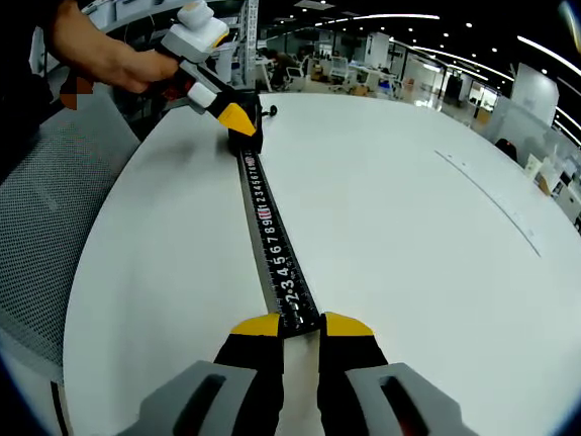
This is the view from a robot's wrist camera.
How wide must the gripper open to fit around the tape measure at pixel (x=276, y=259) in centimetres?
About 2.7 cm.
